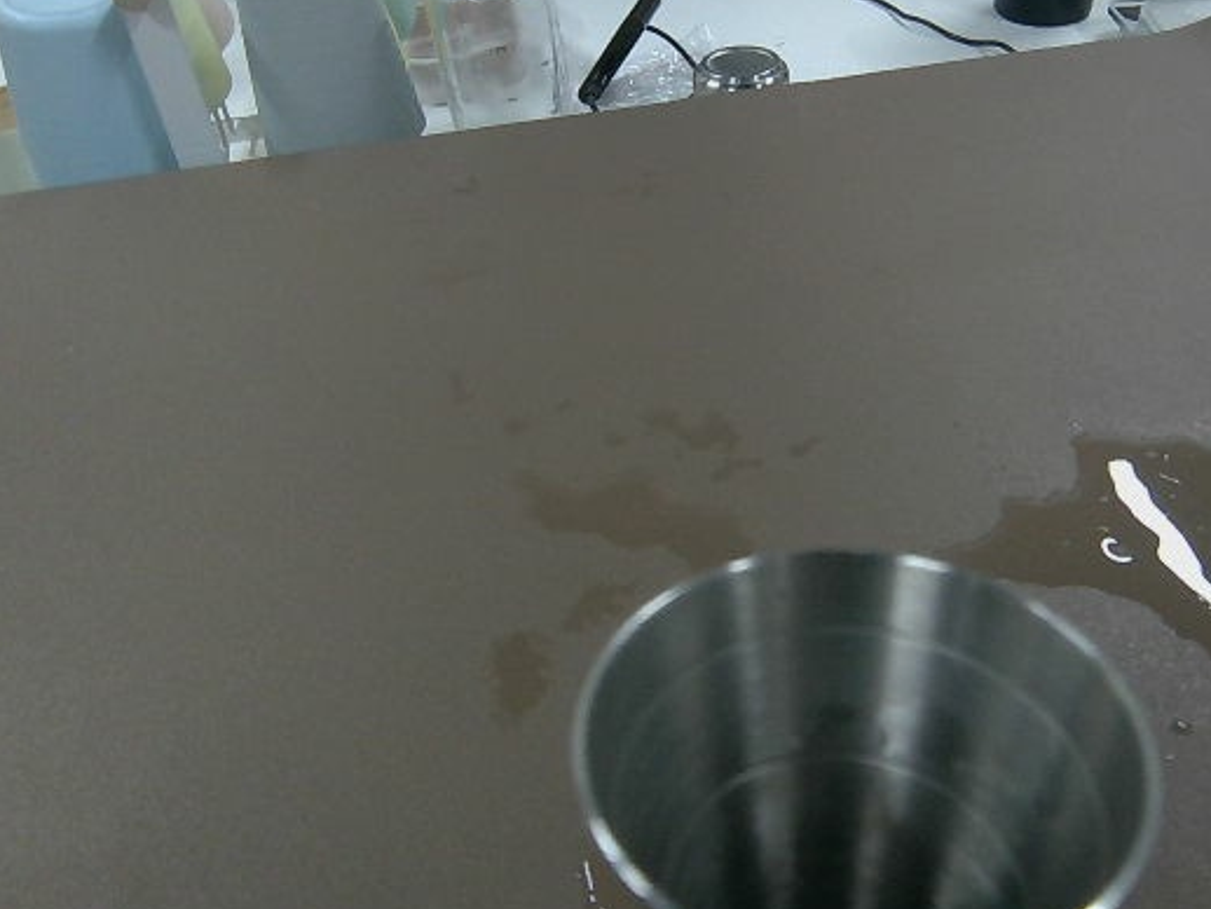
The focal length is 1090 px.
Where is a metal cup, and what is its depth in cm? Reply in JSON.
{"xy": [835, 743], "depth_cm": 20.1}
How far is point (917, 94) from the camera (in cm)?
46.9
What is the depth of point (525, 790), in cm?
22.8
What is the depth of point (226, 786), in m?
0.232
